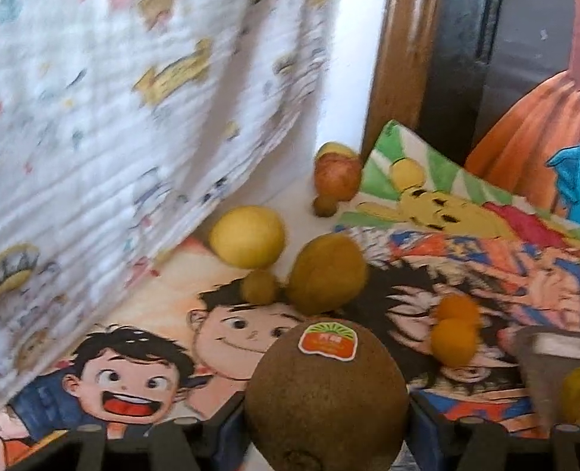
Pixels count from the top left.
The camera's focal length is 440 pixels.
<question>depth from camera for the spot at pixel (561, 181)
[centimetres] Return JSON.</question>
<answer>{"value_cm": 75.1}</answer>
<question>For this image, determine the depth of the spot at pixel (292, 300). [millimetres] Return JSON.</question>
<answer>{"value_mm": 316}</answer>
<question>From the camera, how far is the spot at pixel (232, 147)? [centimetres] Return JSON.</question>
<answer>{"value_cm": 35.6}</answer>
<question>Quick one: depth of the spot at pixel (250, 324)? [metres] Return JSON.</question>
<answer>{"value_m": 0.305}</answer>
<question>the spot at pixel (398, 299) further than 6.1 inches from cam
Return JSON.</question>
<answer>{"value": true}</answer>
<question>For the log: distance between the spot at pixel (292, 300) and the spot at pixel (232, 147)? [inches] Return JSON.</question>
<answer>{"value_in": 5.3}</answer>
